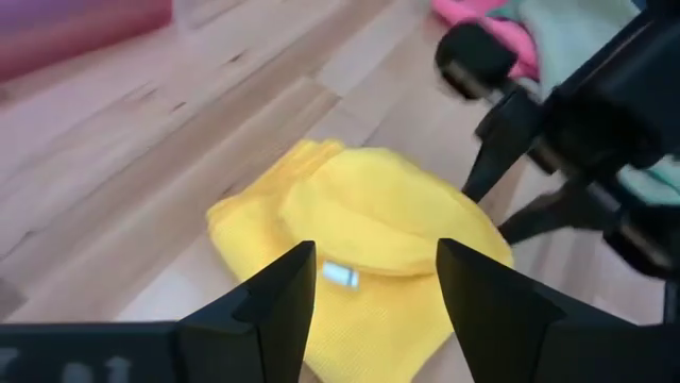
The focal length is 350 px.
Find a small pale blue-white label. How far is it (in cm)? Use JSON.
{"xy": [339, 273], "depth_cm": 20.3}
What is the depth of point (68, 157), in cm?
24.1
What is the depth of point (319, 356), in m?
0.189
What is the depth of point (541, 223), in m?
0.194
